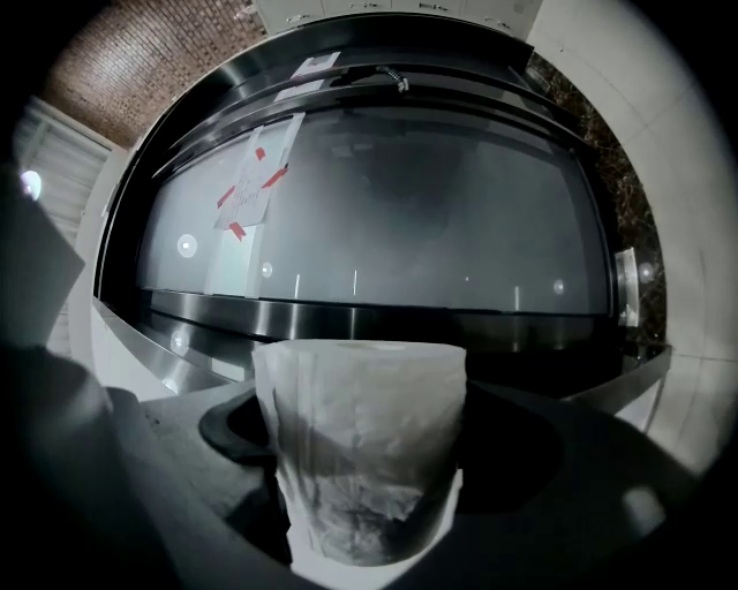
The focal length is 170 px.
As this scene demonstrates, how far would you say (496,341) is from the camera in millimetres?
332

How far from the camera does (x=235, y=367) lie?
392mm

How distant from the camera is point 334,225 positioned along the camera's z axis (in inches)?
16.03

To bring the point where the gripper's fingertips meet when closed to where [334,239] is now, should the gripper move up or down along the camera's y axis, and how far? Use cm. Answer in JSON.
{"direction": "up", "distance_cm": 18.5}

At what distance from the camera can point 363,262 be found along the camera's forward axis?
390mm

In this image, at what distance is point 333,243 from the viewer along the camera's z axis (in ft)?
1.321

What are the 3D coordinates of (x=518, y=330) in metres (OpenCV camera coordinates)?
(0.343, 0.085, 0.328)

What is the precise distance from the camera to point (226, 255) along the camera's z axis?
0.443 meters

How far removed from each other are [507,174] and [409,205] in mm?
333

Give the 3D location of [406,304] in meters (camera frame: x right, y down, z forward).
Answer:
(0.078, 0.024, 0.371)

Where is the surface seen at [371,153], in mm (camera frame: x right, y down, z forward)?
(5, -400, 418)

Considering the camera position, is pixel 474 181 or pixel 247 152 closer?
pixel 474 181

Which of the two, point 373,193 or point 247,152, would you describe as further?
point 247,152

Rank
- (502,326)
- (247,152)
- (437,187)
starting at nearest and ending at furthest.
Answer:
1. (502,326)
2. (437,187)
3. (247,152)

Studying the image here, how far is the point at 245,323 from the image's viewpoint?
399mm

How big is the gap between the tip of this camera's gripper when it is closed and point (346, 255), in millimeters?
327

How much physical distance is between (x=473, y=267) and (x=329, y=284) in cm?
33.3

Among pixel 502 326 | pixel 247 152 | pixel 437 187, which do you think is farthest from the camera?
pixel 247 152

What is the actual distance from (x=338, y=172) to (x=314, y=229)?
185mm

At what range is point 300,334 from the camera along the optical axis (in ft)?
1.241

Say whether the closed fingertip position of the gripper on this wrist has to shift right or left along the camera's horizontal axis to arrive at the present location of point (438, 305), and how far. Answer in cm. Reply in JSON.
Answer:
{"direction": "right", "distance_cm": 15.5}

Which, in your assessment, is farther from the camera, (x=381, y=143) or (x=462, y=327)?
(x=381, y=143)

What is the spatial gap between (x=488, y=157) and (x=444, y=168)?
0.167 metres

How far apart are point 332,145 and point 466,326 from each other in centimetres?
62.7

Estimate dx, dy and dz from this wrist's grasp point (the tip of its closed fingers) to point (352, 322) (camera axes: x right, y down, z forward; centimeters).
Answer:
(-3.2, 0.8, 26.3)

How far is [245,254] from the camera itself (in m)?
0.433

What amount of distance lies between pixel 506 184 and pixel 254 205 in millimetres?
745
